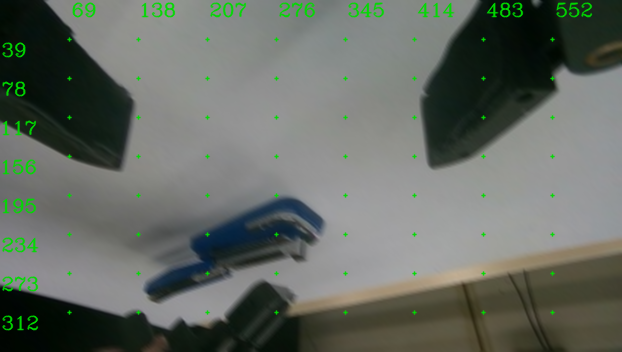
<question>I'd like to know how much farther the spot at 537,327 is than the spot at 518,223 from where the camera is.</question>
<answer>81.6 centimeters</answer>
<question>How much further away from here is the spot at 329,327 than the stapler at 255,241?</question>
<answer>133.9 centimeters</answer>
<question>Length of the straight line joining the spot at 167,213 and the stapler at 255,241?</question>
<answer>8.5 centimeters</answer>
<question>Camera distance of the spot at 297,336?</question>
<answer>147.2 centimeters</answer>
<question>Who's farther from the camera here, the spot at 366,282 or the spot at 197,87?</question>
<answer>the spot at 366,282</answer>
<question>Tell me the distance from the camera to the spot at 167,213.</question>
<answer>28.7 centimeters</answer>
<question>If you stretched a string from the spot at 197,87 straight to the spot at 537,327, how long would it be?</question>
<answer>137.9 centimeters</answer>
